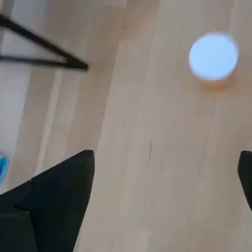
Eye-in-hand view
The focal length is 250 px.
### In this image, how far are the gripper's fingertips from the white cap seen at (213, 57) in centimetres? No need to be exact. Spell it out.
Sixteen centimetres.

